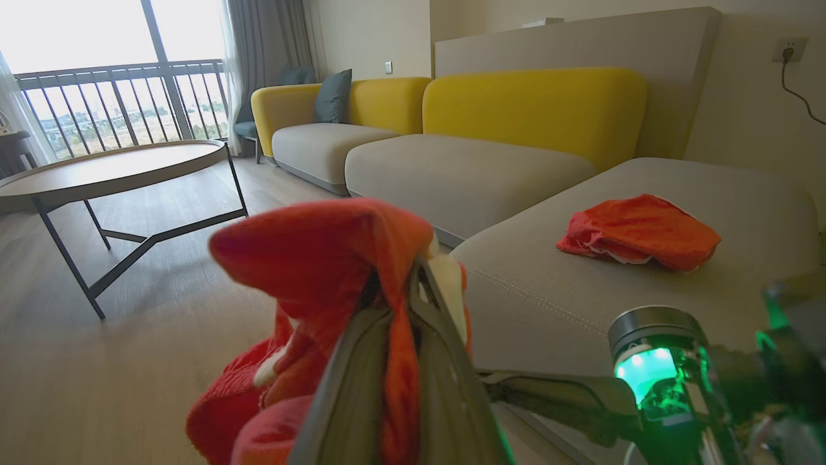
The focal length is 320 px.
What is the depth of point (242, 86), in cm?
306.4
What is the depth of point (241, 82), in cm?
303.7
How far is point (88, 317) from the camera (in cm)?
107.0
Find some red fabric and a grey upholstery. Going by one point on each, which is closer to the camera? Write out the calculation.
Red fabric: pixel (635, 230), depth ≈ 47.0 cm
Grey upholstery: pixel (466, 181), depth ≈ 110.2 cm
Comparison: 47.0 < 110.2
Closer: red fabric
